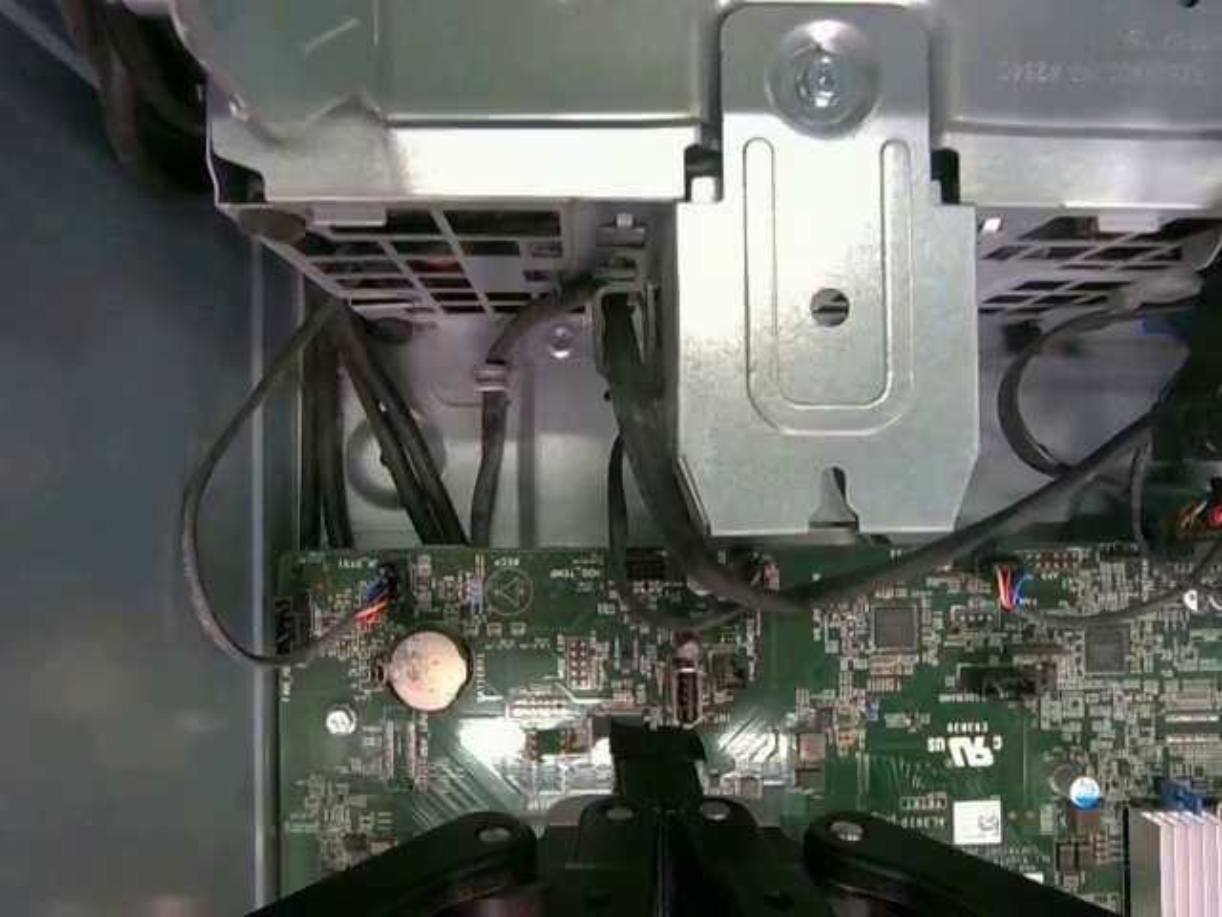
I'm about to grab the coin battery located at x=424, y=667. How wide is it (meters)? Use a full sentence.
The true width of the coin battery located at x=424, y=667 is 0.020 m.
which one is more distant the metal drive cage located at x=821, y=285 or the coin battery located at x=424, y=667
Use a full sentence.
Given the metal drive cage located at x=821, y=285 and the coin battery located at x=424, y=667, the farther one from the lens is the coin battery.
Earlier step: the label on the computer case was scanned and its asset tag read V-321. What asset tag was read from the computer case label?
The asset tag was V-321.
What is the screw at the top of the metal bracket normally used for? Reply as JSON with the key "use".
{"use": "fastening parts together"}
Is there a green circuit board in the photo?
Yes, there is.
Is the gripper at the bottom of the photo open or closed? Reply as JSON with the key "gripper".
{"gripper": "closed"}
